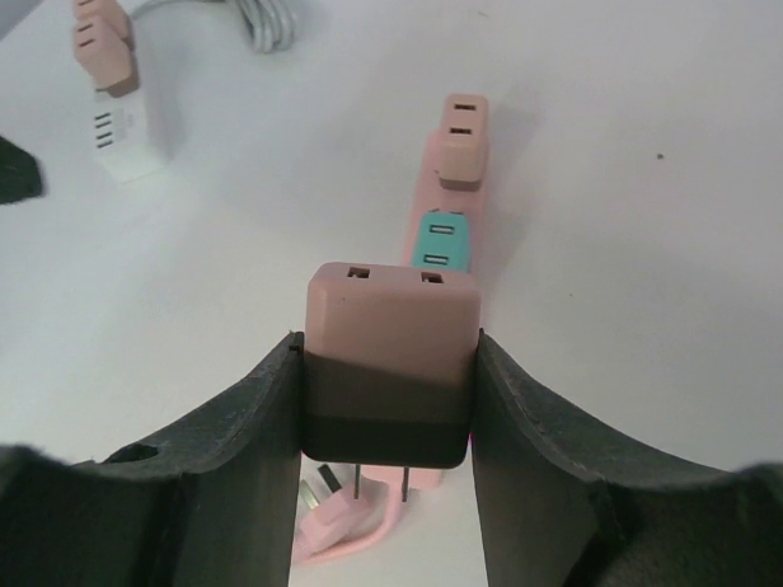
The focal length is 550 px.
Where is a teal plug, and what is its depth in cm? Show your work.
Location: (439, 245)
Opposite edges: (416, 238), (469, 242)
Span in the image = sqrt((469 - 416)**2 + (242 - 238)**2) = 53 px
Actual span ~ 2.8 cm
Distance = focal length * actual span / span in the image = 550 * 2.8 / 53 = 29.1 cm
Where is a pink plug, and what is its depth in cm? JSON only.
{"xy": [460, 136], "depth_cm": 31.3}
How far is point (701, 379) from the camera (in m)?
0.303
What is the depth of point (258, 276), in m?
0.382
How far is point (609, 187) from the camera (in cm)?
36.4
